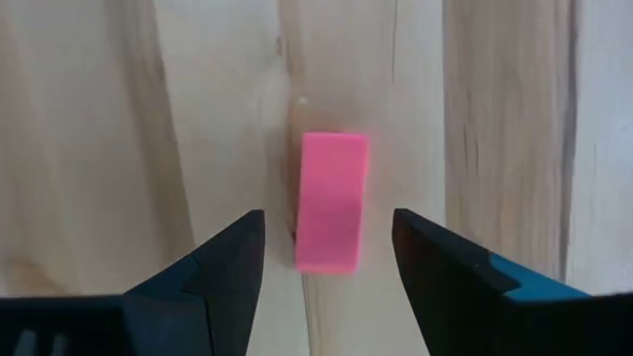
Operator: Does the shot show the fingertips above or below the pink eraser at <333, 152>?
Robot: Below.
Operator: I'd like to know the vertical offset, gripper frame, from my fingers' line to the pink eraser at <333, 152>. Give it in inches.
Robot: 0.8 in up.
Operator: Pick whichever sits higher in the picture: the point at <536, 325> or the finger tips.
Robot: The finger tips.
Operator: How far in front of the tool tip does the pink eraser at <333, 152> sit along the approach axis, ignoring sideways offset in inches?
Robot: 0.3 in.
